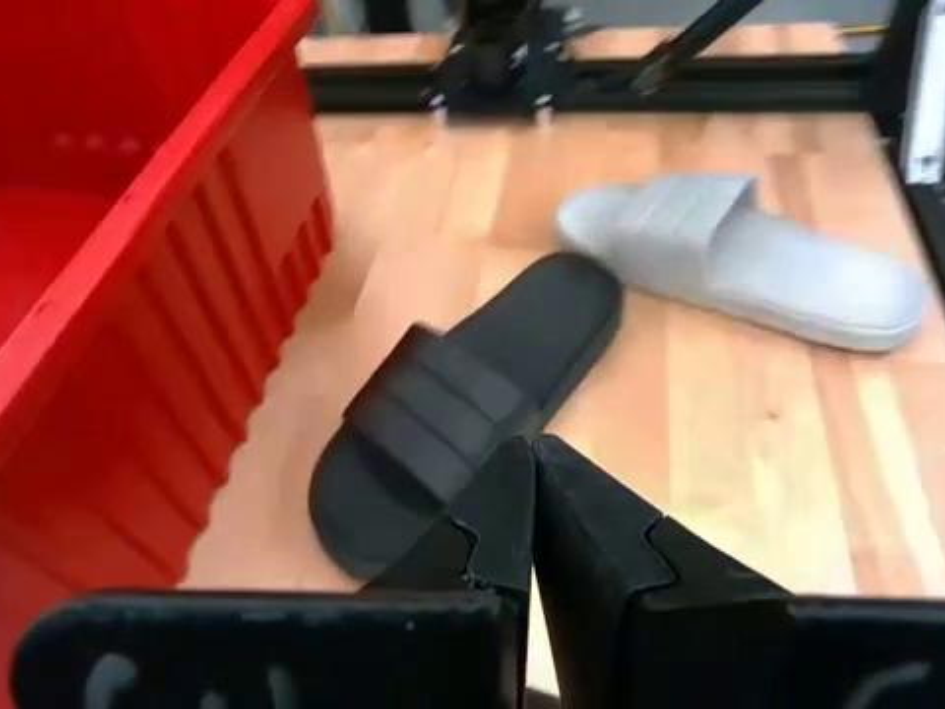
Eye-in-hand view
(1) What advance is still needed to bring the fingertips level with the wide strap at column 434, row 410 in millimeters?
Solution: About 232 mm along the axis.
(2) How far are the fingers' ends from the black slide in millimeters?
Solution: My estimate: 253 mm.
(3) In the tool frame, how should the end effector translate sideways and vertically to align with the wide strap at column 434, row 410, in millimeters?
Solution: It's 23 mm to the left and 94 mm down in the gripper's frame.
